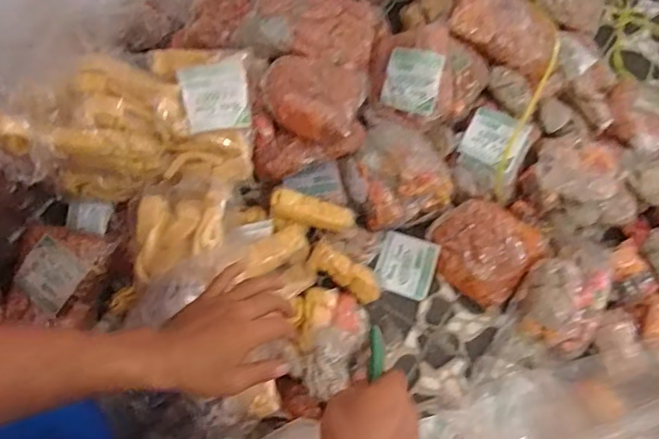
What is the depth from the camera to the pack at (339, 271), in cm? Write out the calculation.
Edge pixels: (311, 250), (379, 296)
Real size across the view ≈ 13.2 cm
Size in the image = √((379 - 311)² + (296 - 250)²) = 82 px
Focal length ≈ 550 px
Depth = focal length · real size / size in the image = 550 · 13.2 / 82 = 88.5 cm
